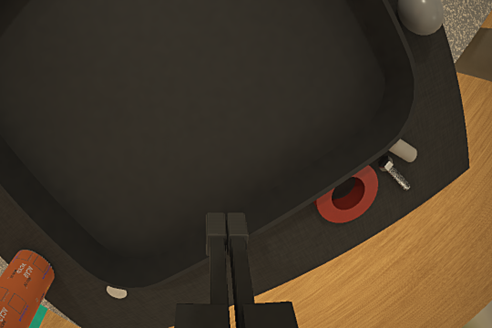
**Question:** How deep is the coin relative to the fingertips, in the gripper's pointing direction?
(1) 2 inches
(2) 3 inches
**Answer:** 2

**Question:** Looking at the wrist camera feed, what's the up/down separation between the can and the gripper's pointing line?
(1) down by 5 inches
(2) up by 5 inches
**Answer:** 1

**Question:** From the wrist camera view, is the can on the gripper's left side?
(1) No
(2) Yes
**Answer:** 2

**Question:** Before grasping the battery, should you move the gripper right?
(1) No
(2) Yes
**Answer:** 2

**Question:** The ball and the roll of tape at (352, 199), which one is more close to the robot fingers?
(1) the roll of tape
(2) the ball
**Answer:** 1

